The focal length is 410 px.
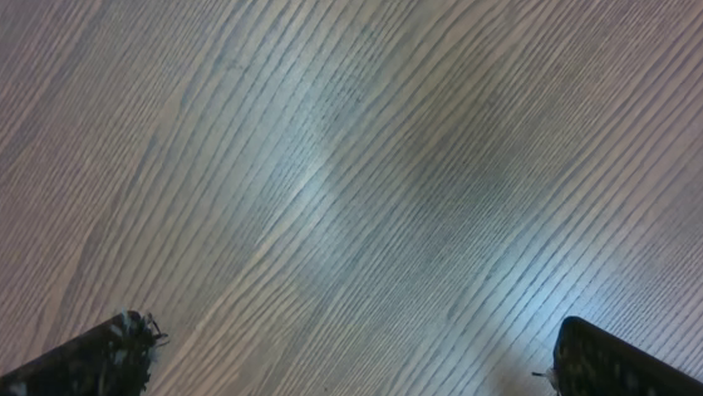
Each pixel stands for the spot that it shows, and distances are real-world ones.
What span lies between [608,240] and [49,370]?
0.37m

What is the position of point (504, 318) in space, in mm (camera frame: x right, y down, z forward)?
(132, 104, 351)

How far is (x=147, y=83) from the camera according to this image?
325mm

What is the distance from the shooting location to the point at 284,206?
34.0cm

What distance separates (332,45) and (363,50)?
0.081 ft

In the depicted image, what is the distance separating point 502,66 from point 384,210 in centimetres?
14.7

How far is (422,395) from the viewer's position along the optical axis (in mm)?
368

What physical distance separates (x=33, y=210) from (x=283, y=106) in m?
0.23

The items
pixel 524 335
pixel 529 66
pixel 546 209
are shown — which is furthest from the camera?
pixel 524 335

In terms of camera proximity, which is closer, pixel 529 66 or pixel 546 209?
pixel 529 66

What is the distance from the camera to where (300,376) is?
1.213 ft

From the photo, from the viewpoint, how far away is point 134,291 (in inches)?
14.19

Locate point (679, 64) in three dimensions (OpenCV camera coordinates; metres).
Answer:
(0.254, -0.103, 0.304)

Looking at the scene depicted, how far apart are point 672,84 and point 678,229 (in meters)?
0.12

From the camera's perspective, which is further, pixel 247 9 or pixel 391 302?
pixel 391 302

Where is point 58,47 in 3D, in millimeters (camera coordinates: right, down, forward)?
(-233, -120, 323)

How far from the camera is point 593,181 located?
325 millimetres

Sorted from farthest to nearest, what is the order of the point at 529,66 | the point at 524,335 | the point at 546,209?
the point at 524,335
the point at 546,209
the point at 529,66

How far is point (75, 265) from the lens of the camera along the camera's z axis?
0.36 metres

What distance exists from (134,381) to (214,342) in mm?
306

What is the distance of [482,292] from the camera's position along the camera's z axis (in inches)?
13.66

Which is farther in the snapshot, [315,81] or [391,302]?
[391,302]

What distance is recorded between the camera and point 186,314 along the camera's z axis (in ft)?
1.19
